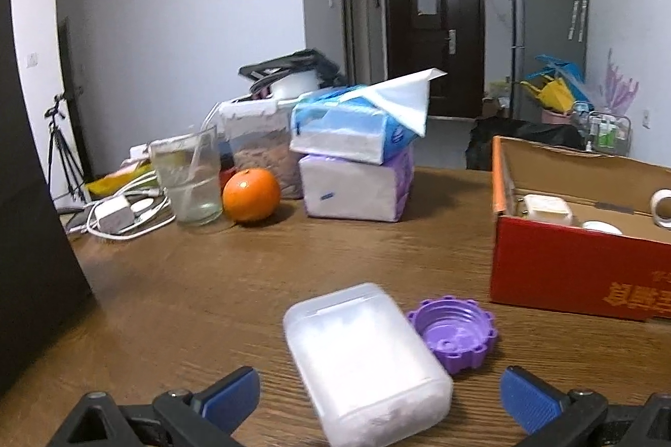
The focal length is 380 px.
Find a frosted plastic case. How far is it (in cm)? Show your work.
Position in the image: (365, 374)
Edges: (306, 390), (422, 340)
Size in the image = √((422 − 306)² + (390 − 340)²) = 126 px
True size ≈ 6.3 cm
Distance = focal length × true size ÷ size in the image = 380 × 6.3 ÷ 126 = 19.0 cm
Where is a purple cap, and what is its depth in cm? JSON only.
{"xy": [451, 334], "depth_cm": 22.3}
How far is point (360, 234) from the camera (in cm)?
36.0
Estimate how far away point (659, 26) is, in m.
1.040
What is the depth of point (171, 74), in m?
2.394
